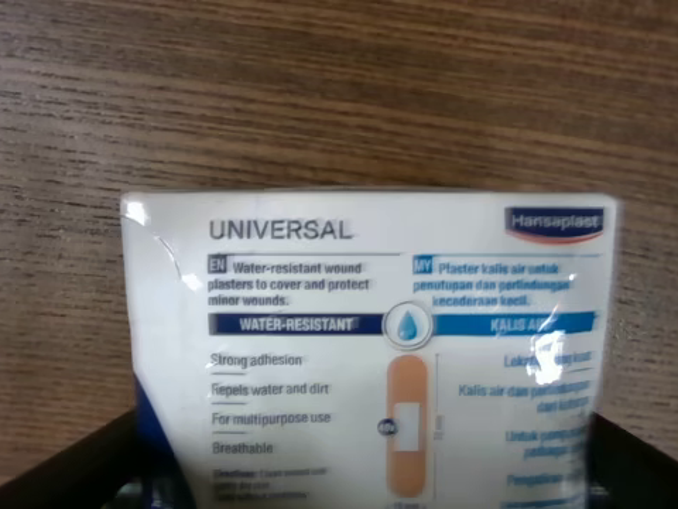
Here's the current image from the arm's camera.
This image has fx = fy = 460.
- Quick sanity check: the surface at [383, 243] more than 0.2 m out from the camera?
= Nope
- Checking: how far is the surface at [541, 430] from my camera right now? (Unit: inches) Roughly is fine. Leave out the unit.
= 3
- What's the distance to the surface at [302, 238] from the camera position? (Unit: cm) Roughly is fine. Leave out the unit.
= 7
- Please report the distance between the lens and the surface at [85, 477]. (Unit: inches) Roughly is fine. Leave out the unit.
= 3
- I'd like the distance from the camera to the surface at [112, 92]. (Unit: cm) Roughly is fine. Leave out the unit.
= 11
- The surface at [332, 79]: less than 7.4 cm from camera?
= Nope
